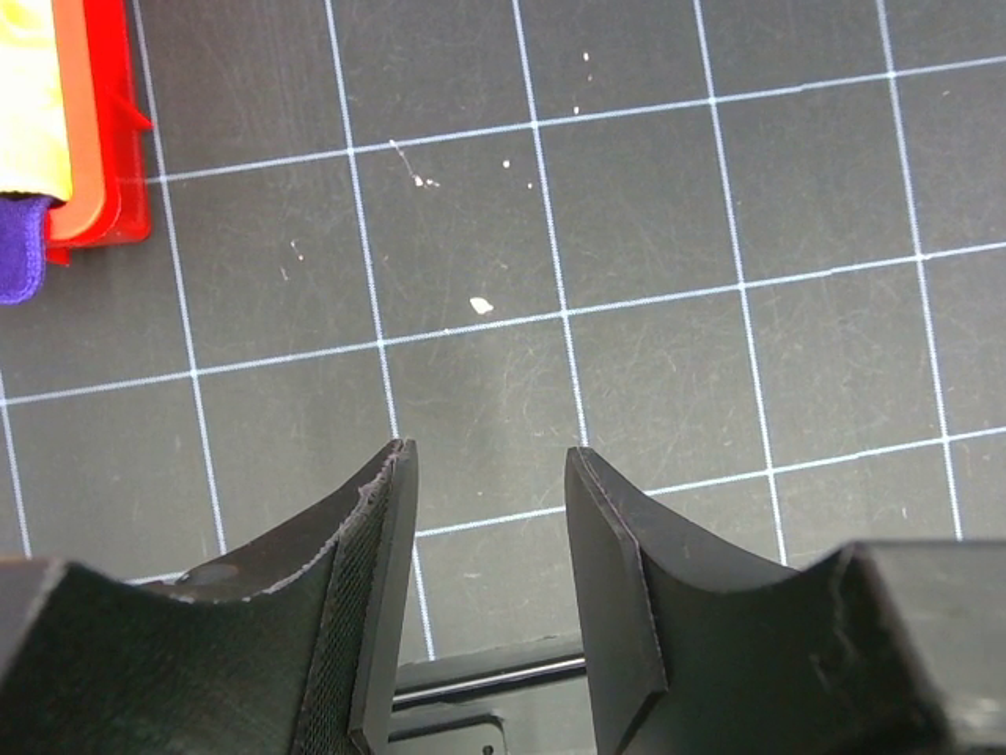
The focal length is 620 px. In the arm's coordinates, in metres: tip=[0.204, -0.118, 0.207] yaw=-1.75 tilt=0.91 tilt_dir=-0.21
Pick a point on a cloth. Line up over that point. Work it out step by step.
Cloth: pixel (22, 213)
Going straight down, the gripper lands at: (479, 424)
Error right in the image ≈ -0.190 m
Error up in the image ≈ 0.092 m
Image right, in the arm's axes = (cos(yaw), sin(yaw)) = (cos(-1.75), sin(-1.75)) = (-0.178, -0.984)
Image up, in the arm's axes = (-sin(yaw), cos(yaw)) = (0.984, -0.178)
Move = error right · image right + error up · image up = -0.190 · (-0.178, -0.984) + 0.092 · (0.984, -0.178) = (0.124, 0.171) m
New position = tip + move = (0.204, -0.118) + (0.124, 0.171) = (0.328, 0.053) m
Length of the move = √(0.124² + 0.171²) = 0.211 m
Lined up already (within 0.02 m)? 0.211 ≥ 0.02, so no
